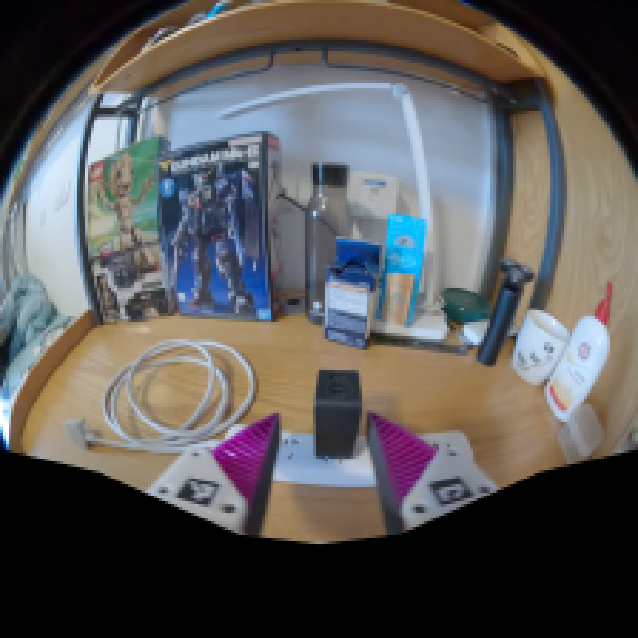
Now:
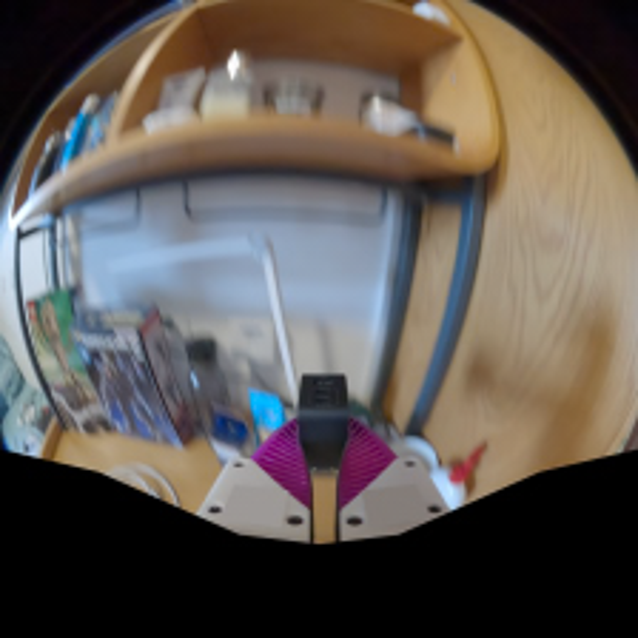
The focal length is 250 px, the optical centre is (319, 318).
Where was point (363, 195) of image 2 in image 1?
[461, 96]
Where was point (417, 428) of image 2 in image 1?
[541, 302]
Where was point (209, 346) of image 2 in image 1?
[341, 171]
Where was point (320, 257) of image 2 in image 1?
[434, 135]
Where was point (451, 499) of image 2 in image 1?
[601, 344]
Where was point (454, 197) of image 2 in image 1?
[531, 98]
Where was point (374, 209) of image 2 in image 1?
[472, 109]
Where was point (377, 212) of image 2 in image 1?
[474, 111]
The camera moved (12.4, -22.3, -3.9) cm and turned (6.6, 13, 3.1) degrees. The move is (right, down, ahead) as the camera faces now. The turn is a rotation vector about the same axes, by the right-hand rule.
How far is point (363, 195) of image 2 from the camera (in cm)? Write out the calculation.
Match in image 1: (461, 96)
Lens distortion: too large to triangulate
Depth by eye ≈ 44.7 cm
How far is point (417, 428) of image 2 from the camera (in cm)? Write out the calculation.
Match in image 1: (541, 302)
Lens distortion: too large to triangulate
Depth by eye ≈ 42.1 cm
